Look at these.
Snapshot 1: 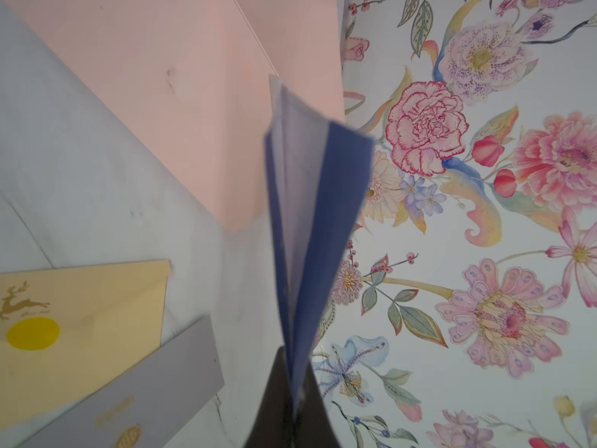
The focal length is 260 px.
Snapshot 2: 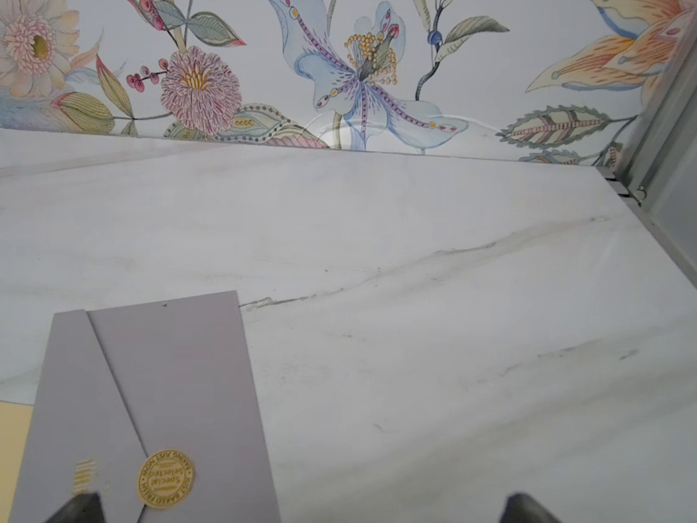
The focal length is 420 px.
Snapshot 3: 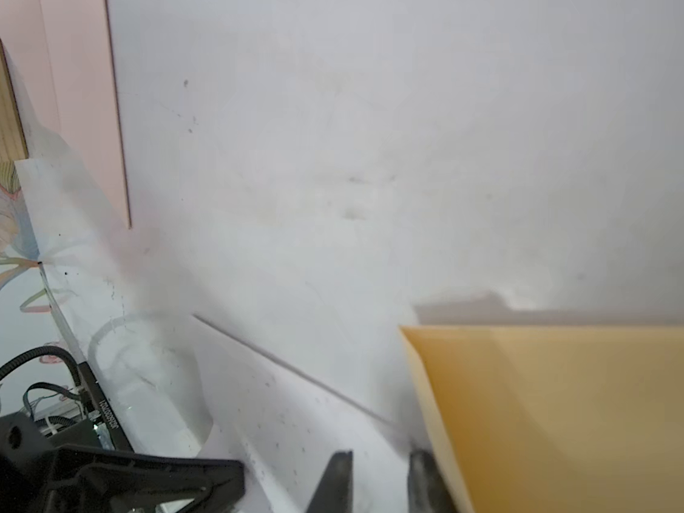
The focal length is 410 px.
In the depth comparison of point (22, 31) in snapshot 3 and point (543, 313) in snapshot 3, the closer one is point (543, 313) in snapshot 3.
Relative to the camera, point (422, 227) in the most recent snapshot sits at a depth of 7.3 centimeters.
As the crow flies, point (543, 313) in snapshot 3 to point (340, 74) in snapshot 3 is 5.4 centimeters.
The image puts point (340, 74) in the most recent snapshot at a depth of 7.7 centimeters.
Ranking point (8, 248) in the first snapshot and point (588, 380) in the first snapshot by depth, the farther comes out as point (588, 380) in the first snapshot.
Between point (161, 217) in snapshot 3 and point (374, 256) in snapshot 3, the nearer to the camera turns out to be point (374, 256) in snapshot 3.
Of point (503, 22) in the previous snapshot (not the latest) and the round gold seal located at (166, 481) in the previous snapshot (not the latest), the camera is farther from point (503, 22) in the previous snapshot (not the latest).
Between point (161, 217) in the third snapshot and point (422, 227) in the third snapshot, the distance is 13.7 centimeters.
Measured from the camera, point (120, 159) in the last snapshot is 19.5 centimeters away.
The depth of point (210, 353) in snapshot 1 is 32.7 centimeters.
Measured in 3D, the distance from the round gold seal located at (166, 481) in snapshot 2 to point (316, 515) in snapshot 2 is 6.9 centimeters.
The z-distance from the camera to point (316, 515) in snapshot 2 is 17.3 centimeters.
